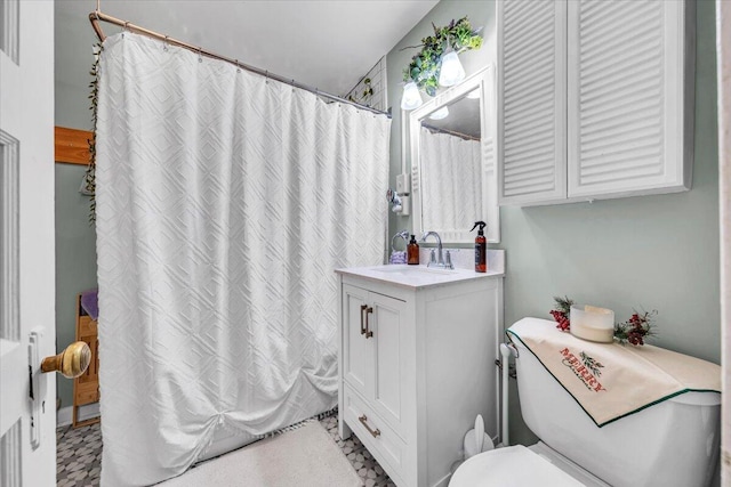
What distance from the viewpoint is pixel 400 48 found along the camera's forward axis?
1.96 m

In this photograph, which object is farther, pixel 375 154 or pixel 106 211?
pixel 375 154

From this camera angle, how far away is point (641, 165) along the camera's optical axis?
781mm

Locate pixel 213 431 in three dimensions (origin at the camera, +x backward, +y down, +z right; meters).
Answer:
(-1.42, 0.95, -0.77)

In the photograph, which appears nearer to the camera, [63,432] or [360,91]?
[63,432]

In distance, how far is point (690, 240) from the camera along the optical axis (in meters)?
0.83

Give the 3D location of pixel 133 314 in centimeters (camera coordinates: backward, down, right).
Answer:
(-126, 32, -104)

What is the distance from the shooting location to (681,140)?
72 centimetres

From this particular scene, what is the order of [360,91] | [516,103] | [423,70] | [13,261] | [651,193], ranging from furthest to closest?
[360,91]
[423,70]
[516,103]
[651,193]
[13,261]

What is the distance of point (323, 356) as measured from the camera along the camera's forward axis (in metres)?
1.79

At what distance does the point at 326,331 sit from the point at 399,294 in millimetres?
848

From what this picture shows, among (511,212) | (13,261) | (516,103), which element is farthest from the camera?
(511,212)

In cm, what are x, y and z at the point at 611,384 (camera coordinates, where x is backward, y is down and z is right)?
(-76, 38, 66)

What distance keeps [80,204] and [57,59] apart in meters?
0.87

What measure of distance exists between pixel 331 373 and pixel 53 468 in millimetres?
1421

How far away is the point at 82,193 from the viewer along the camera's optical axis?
178cm

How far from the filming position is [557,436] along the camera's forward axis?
91cm

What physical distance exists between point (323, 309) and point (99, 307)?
3.47ft

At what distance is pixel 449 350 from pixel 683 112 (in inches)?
39.0

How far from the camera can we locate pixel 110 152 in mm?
1236

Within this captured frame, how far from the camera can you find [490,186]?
4.59 feet

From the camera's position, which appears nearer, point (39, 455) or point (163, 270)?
point (39, 455)

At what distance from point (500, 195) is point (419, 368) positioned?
0.75 m
